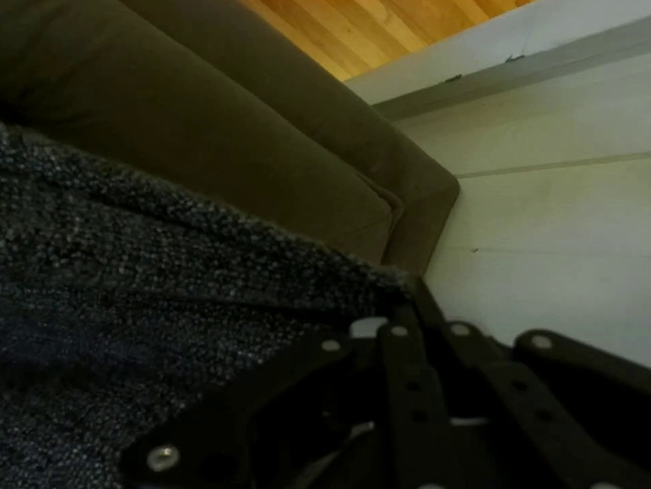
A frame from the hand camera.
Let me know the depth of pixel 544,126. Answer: Roughly 48.1 centimetres.
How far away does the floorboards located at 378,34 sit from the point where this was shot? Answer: The camera is 145.5 centimetres from the floorboards located at 378,34.
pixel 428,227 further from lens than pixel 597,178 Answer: yes
